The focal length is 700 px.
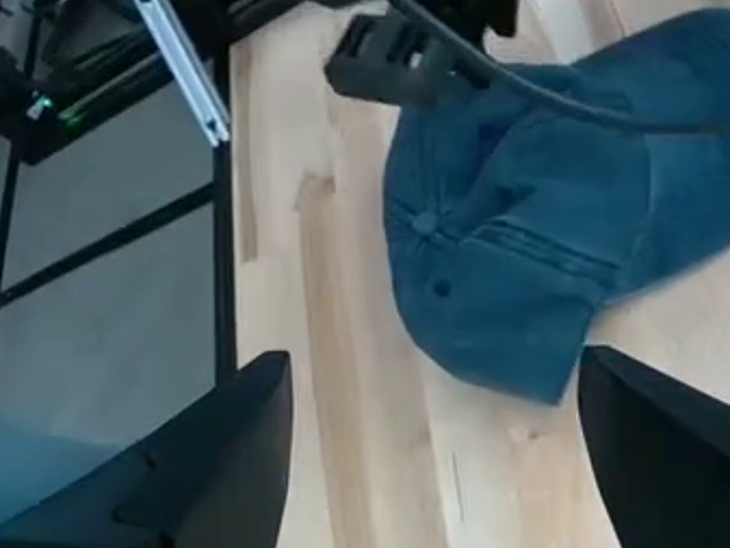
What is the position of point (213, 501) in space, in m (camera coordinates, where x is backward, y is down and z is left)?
(-0.067, 0.022, 0.014)

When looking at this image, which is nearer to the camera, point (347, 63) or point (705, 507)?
point (705, 507)

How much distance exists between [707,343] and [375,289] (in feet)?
0.673

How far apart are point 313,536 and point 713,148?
0.310 m

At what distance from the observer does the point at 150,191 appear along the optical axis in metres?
2.074

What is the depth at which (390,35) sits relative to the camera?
0.307 meters

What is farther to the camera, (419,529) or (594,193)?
(419,529)

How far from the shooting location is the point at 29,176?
2509 mm

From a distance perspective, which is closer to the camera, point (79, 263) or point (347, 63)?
point (347, 63)

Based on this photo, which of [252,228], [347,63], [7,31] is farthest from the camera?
[7,31]

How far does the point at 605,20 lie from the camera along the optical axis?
0.451m

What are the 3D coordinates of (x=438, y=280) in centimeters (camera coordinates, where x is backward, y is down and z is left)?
(-36.1, 0.3, -3.8)

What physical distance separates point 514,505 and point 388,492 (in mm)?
76

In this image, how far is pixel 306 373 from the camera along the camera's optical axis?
0.472 m

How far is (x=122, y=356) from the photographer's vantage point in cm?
186.6

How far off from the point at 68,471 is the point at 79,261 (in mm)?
1366

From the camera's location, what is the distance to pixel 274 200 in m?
0.551

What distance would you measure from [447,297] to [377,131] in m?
0.202

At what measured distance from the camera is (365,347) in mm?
455

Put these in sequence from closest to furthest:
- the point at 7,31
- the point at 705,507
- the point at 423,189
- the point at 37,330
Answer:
the point at 705,507 → the point at 423,189 → the point at 37,330 → the point at 7,31

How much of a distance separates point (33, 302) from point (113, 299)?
0.391 metres

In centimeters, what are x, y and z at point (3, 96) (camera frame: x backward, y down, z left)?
(-70.5, -17.7, 36.0)

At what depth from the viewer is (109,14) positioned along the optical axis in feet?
8.358
